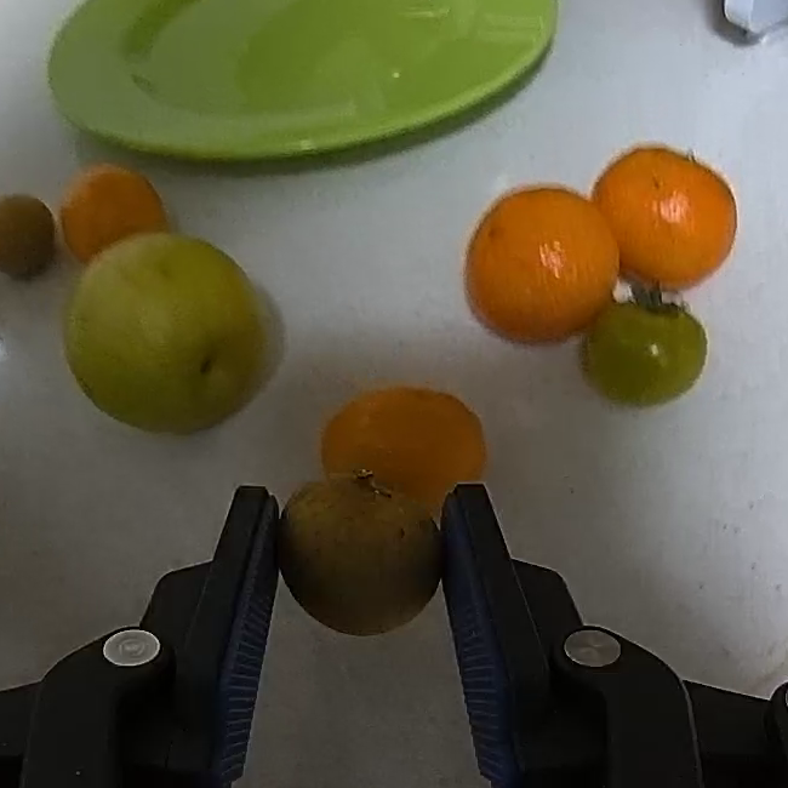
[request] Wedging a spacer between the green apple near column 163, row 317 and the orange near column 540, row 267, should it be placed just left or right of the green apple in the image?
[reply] Right.
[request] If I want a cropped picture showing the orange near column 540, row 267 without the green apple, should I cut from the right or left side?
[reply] Left.
